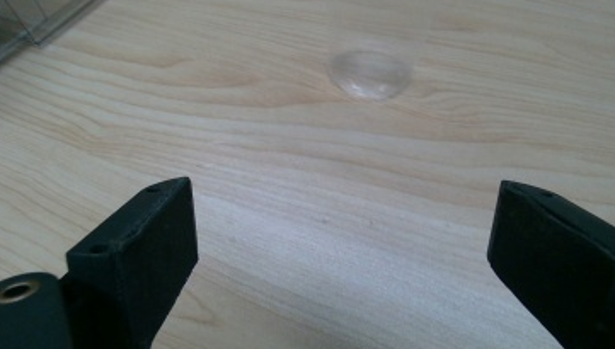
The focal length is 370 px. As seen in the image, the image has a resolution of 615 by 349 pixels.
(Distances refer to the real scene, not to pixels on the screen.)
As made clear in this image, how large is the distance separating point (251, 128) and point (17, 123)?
12.8 centimetres

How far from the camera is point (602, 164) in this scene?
180mm

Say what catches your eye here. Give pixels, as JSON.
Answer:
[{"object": "small clear disc", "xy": [368, 74]}]

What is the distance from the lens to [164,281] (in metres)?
0.08

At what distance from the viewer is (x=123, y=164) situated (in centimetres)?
18.4

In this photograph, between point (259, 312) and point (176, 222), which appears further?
point (259, 312)

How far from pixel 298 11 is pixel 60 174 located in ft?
0.60

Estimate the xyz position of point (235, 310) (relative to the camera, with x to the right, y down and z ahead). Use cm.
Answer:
(-2.7, 5.2, 14.0)

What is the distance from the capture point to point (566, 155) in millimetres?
183

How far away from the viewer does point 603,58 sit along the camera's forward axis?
0.751 ft

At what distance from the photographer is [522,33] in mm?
246

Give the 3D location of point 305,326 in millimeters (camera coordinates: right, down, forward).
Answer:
(-1, 57, 137)

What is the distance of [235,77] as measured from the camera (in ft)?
0.73

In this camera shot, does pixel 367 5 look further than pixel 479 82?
No

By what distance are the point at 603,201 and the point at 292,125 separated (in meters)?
0.15

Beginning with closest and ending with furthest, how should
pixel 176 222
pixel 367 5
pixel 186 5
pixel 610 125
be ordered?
pixel 176 222, pixel 367 5, pixel 610 125, pixel 186 5

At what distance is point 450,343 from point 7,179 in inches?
8.33

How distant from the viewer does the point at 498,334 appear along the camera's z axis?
5.25 inches
